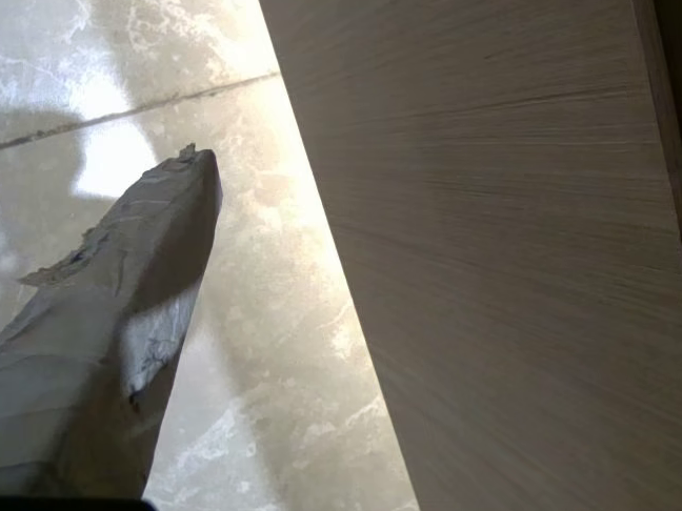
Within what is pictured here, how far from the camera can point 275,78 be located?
0.573 metres

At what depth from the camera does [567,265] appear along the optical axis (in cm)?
16.4

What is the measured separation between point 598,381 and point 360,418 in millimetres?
483

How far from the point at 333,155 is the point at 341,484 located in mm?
409

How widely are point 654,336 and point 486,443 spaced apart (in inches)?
5.26

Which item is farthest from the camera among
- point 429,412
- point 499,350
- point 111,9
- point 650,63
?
point 111,9

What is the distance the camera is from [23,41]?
1.684ft

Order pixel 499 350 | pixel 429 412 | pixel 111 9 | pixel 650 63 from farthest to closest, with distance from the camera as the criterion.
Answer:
pixel 111 9
pixel 429 412
pixel 499 350
pixel 650 63

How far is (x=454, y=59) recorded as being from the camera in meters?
0.176

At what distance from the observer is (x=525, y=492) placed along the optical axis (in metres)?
0.243

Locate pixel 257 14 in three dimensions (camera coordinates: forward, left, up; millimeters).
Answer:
(560, 68, 198)

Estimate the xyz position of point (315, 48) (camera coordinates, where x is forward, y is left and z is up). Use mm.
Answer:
(277, 10, 85)

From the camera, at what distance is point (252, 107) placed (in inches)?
22.39

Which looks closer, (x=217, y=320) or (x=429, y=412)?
(x=429, y=412)

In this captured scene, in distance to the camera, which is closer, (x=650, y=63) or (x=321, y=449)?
(x=650, y=63)

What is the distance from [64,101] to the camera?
52.6 cm

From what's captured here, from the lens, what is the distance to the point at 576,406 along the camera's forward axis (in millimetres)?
185

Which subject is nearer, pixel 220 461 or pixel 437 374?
pixel 437 374

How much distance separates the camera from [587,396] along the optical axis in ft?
0.582

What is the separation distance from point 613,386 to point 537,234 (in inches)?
1.67

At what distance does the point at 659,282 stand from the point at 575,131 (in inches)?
1.46

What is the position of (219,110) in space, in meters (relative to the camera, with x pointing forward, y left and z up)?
(0.562, 0.098, 0.118)
